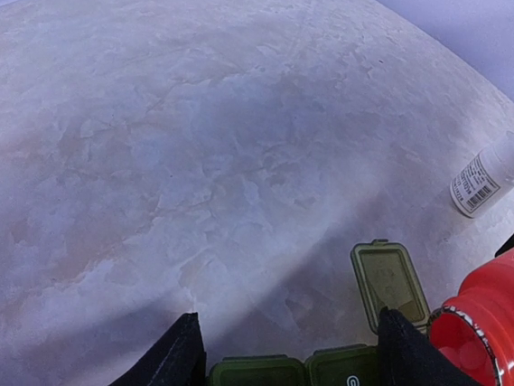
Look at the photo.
Relative to the gripper, which way, right or left in the camera view, is the lid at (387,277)'s sideways misalignment? Answer in JSON. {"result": "right"}
Which object has less sideways clearance from the picture's right border, the lid or the orange-red bottle at (507,326)? Answer in JSON. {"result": "the orange-red bottle"}
Would you need to subtract from the small white bottle at (490,175)'s x-coordinate to reach the centre's x? Answer in JSON. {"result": "yes"}
